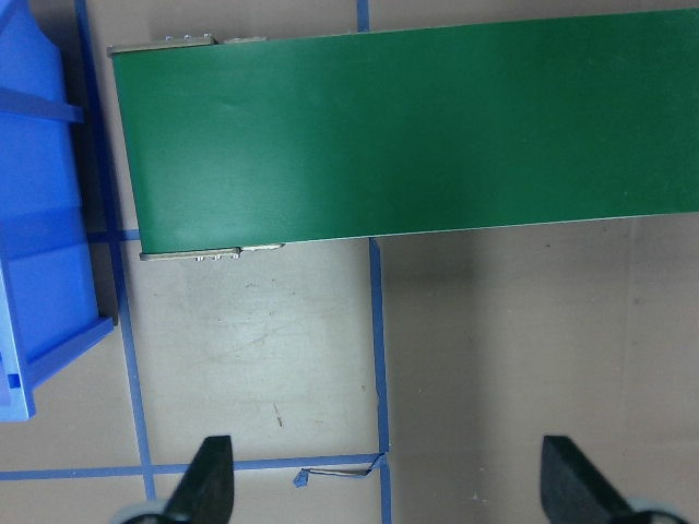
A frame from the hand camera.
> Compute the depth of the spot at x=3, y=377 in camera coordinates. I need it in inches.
13.4in, roughly.
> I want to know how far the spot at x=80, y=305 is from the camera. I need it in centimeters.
Somewhere near 44.4cm.
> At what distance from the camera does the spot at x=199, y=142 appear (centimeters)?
It's roughly 38.4cm from the lens.
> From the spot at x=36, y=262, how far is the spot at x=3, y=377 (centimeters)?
Best guess: 9.0cm.
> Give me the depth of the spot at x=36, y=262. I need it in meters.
Somewhere near 0.384m.
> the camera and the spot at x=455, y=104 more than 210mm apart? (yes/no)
yes
